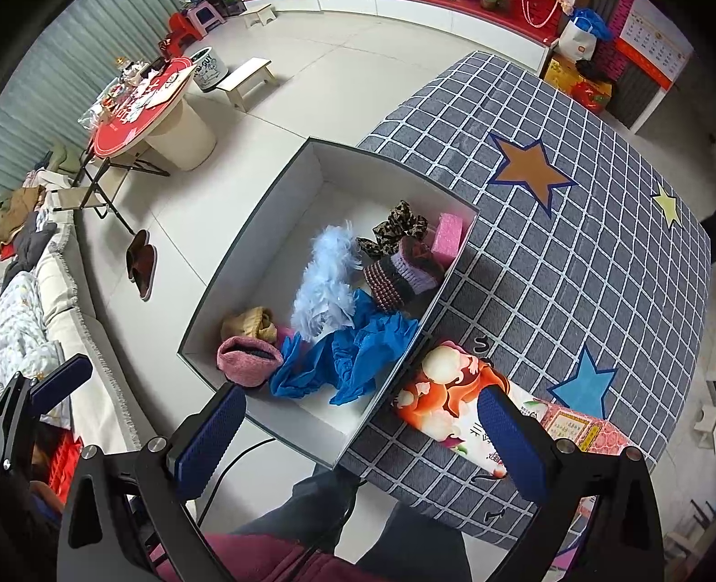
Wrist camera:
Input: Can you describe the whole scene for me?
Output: An open box holding small fabric items, including a bright blue cloth and a fluffy pale blue piece, sits at the edge of a table with a grey checked, star-patterned cover. Two dark gripper arms reach in from the bottom of the view. Behind them is a room with a pale tiled floor, a round red-topped table, small stools and a sofa piled with fabric.
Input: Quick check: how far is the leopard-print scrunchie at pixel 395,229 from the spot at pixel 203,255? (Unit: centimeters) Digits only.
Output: 99.4
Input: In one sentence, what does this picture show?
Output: It shows a wide-angle view, from above, of an open box of soft items on a checked tablecloth, with two gripper arms in front and a living space behind.
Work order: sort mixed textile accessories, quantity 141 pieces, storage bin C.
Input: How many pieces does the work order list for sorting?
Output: The work order lists 141 pieces.
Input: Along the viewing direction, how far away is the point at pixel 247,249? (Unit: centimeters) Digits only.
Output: 28.8
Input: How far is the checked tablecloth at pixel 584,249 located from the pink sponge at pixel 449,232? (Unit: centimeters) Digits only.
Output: 23.6
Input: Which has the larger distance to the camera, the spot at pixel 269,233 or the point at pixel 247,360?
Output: spot at pixel 269,233
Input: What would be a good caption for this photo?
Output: Gripper arms beside an open box of colourful fabric items.
